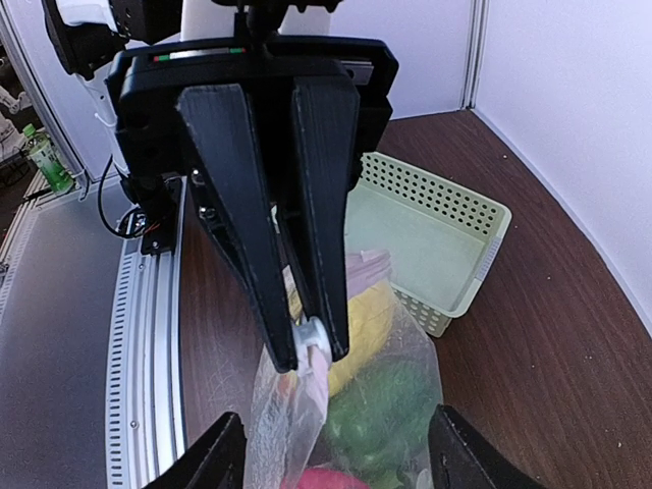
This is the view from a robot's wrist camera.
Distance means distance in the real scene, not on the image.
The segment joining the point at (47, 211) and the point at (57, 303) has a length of 34 cm.
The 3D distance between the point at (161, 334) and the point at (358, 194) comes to 40 cm.
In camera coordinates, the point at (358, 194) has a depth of 61 cm.
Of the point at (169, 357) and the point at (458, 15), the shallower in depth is the point at (169, 357).
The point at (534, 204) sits 57 cm from the camera.
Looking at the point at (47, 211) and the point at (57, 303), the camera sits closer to the point at (57, 303).
